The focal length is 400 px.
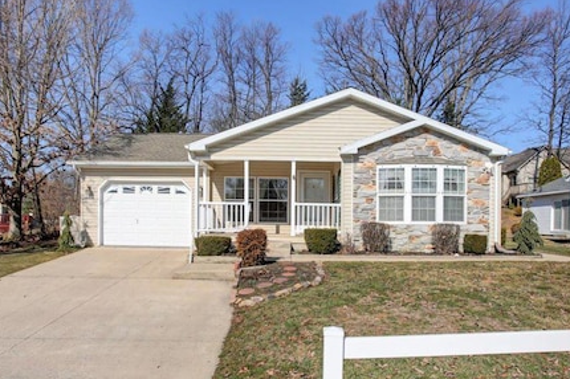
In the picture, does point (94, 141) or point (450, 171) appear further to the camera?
point (94, 141)

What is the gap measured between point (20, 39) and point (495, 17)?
86.3ft

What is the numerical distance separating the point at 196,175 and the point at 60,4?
12569 mm

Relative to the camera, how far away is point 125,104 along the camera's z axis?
27.3 metres

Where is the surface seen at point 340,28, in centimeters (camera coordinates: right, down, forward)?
(413, -1201, 3042)

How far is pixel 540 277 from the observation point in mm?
7790

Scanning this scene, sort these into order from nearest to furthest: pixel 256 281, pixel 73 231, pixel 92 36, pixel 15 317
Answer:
pixel 15 317 → pixel 256 281 → pixel 73 231 → pixel 92 36

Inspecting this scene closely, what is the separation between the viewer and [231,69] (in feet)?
109

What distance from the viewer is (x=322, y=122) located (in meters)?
12.9

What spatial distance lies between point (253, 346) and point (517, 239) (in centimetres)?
993

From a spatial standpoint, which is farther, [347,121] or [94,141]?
[94,141]

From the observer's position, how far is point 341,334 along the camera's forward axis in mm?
2489

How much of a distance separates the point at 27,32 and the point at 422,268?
709 inches

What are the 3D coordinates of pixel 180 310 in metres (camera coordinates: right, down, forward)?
(-1.77, 2.07, 6.75)

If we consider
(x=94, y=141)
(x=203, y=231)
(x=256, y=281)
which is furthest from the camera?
(x=94, y=141)

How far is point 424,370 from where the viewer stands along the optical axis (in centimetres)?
397

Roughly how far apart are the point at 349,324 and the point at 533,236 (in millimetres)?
8967

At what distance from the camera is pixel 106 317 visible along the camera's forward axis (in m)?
6.41

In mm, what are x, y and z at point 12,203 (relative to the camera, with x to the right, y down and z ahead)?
(-11395, 603, 16821)

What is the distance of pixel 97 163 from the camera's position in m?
13.6

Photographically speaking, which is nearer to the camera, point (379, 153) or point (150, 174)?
point (379, 153)

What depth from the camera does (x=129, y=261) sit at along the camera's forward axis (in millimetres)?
11020

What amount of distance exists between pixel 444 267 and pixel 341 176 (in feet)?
14.3
